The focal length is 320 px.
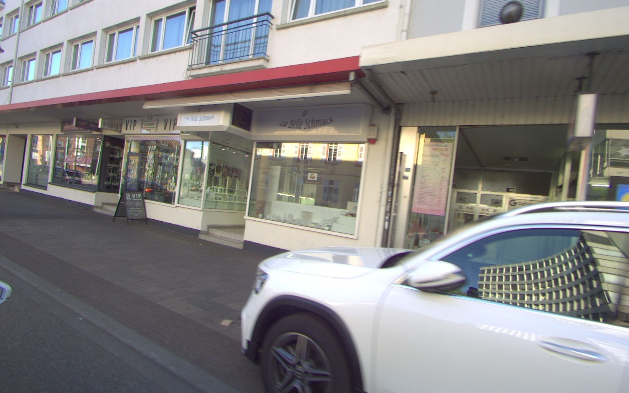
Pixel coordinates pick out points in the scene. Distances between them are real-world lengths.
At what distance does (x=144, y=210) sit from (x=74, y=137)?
6.04 meters

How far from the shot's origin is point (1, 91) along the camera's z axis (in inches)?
729

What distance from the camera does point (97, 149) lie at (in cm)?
1242

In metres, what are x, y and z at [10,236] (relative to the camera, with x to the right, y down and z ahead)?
(-6.26, 0.81, 6.70)

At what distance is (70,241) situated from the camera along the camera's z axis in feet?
22.7

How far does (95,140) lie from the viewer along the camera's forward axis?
41.7 feet

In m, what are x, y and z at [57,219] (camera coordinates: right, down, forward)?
(-7.57, 0.65, 9.58)

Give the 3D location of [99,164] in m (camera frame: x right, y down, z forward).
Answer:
(-9.83, -1.38, 14.94)

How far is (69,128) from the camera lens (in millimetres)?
13328

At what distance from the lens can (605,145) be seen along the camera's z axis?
5594 mm

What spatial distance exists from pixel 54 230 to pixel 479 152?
10.3 m

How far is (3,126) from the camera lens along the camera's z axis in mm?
17959

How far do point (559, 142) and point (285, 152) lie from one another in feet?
20.2

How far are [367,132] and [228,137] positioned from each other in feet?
11.3

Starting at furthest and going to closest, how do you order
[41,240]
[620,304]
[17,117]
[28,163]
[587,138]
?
[28,163] > [17,117] > [41,240] > [587,138] > [620,304]

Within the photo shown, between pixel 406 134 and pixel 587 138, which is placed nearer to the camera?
pixel 587 138

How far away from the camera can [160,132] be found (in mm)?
10049

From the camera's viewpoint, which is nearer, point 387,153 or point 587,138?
point 587,138

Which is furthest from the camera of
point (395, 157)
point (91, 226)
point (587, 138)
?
point (91, 226)

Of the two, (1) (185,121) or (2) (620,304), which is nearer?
(2) (620,304)

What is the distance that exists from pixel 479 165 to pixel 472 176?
0.35 meters

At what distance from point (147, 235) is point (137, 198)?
210cm

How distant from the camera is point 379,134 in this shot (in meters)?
6.38
